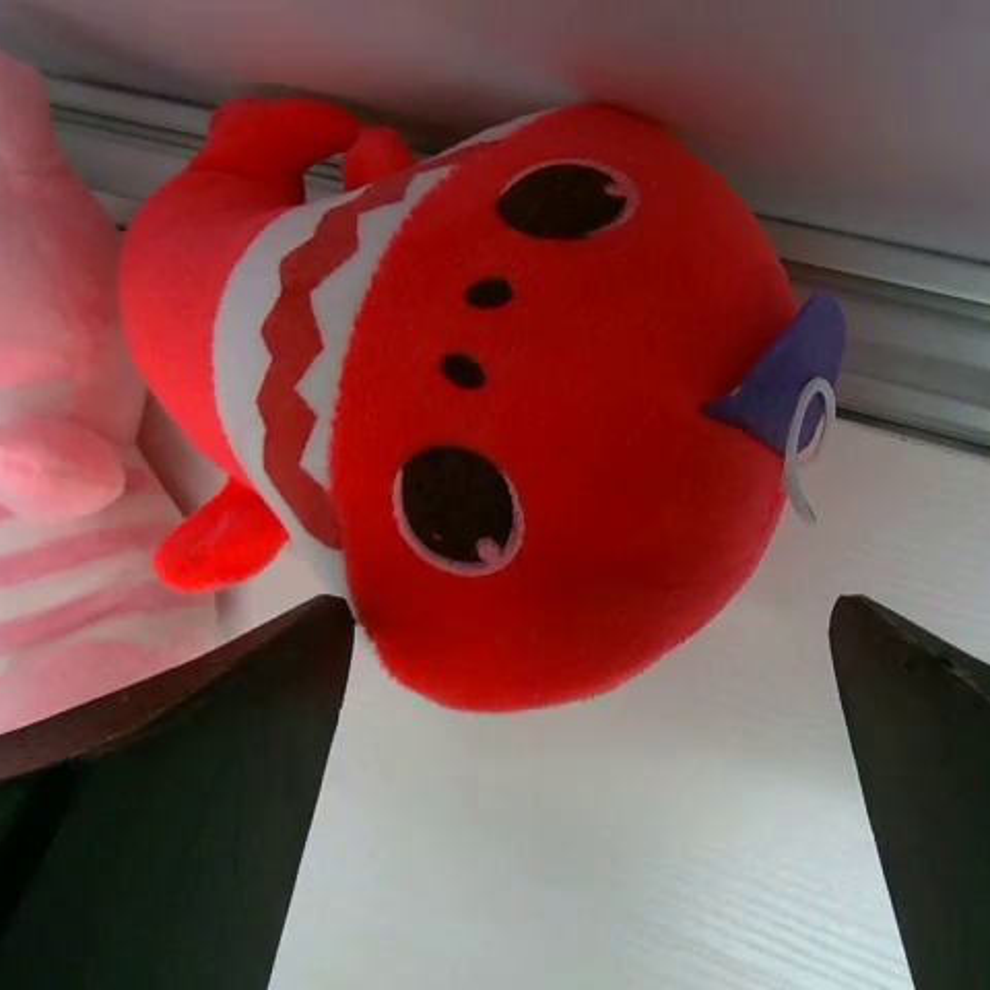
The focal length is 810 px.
Find the left/right offset of the red fish relative to the tips of the gripper. In centimeters, please.
=> 1.9 cm to the left.
Find the left/right offset of the pink plush located at 62,613 relative to the tips of the gripper. In centimeters, please.
=> 14.3 cm to the left.
Tell me how much farther the gripper must advance to line up with the red fish. In centimeters, please.
=> 1.4 cm.
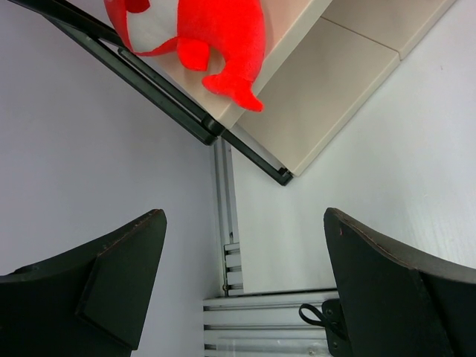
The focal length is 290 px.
Find the left/right offset of the red fish relative to the tips of the gripper. In centimeters, please.
=> 8.4 cm to the left.
Tell me how much farther the gripper must advance to line up with the red fish. In centimeters, please.
=> 19.8 cm.
